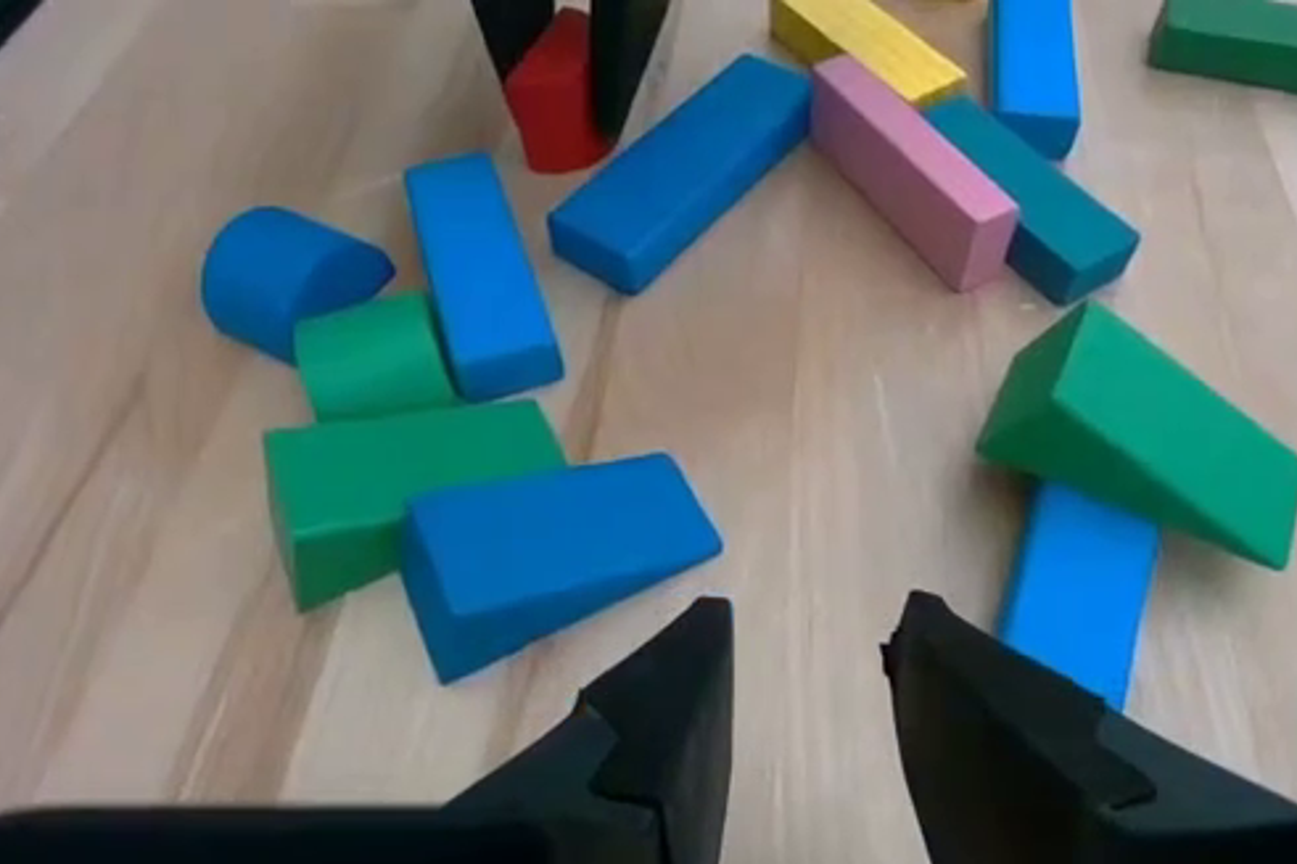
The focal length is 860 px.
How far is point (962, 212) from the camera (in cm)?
21.0
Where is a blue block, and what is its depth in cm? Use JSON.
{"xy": [632, 220], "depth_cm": 22.2}
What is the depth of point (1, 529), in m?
0.192
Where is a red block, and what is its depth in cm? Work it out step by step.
Pixel: (550, 83)
Opposite edges: (507, 103), (589, 85)
Size in the image = sqrt((589 - 507)**2 + (103 - 85)**2) = 84 px
Physical size ~ 2.4 cm
Depth = focal length * physical size / size in the image = 860 * 2.4 / 84 = 24.6 cm
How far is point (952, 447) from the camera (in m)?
0.202
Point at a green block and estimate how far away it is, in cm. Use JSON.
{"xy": [1113, 424], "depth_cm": 16.4}
